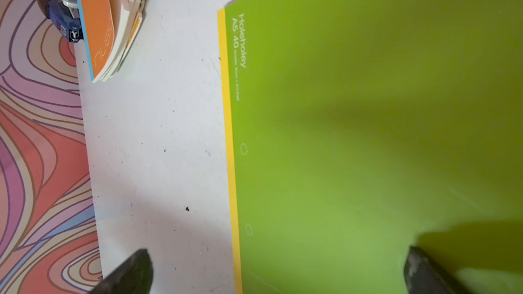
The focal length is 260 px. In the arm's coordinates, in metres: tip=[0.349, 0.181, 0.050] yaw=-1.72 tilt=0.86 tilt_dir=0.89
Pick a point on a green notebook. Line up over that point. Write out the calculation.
Green notebook: pixel (381, 56)
Going straight down, the gripper lands at: (343, 226)
Offset right in the picture ≈ 0.018 m
Offset up in the picture ≈ 0.071 m
Picture right, in the arm's axes = (cos(yaw), sin(yaw)) = (cos(-1.72), sin(-1.72)) = (-0.149, -0.989)
Picture up, in the arm's axes = (-sin(yaw), cos(yaw)) = (0.989, -0.149)
Move = offset right · picture right + offset up · picture up = 0.018 · (-0.149, -0.989) + 0.071 · (0.989, -0.149) = (0.068, -0.028) m
New position = tip + move = (0.349, 0.181) + (0.068, -0.028) = (0.417, 0.153) m
Distance to move = √(0.068² + (-0.028)²) = 0.074 m
Lined up before moving (within 0.02 m)? 0.074 ≥ 0.02, so no
